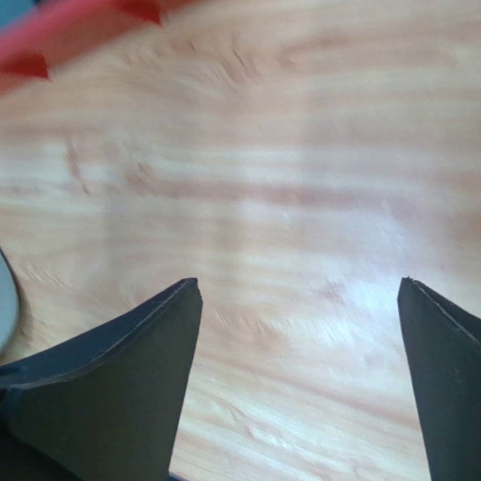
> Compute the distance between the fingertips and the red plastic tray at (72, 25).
~26.9 cm
